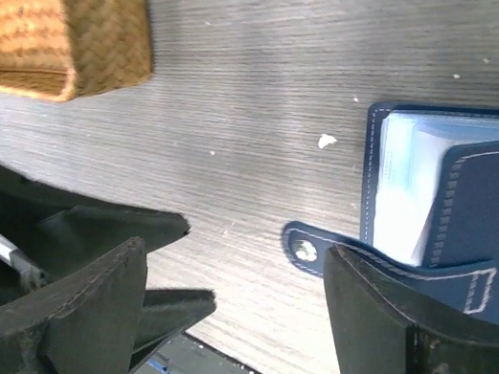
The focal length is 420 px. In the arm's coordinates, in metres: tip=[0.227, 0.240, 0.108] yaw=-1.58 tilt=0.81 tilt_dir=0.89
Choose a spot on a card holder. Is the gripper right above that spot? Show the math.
Card holder: at (481, 241)
Spot straight below the gripper: (351, 180)
Gap right in the picture ≈ 0.070 m
Gap up in the picture ≈ 0.008 m, after correcting for the viewing angle (in raw pixels, the point is below the landing spot)
Picture right, in the arm's axes = (cos(yaw), sin(yaw)) = (cos(-1.58), sin(-1.58)) = (-0.009, -1.000)
Picture up, in the arm's axes = (-sin(yaw), cos(yaw)) = (1.000, -0.009)
Move = gap right * picture right + gap up * picture up = 0.070 * (-0.009, -1.000) + 0.008 * (1.000, -0.009) = (0.007, -0.070) m
Target = tip + move = (0.227, 0.240) + (0.007, -0.070) = (0.234, 0.170) m
Length of the move = sqrt(0.007^2 + (-0.070)^2) = 0.070 m
Lined up (within 0.02 m)? 0.070 >= 0.02, so no
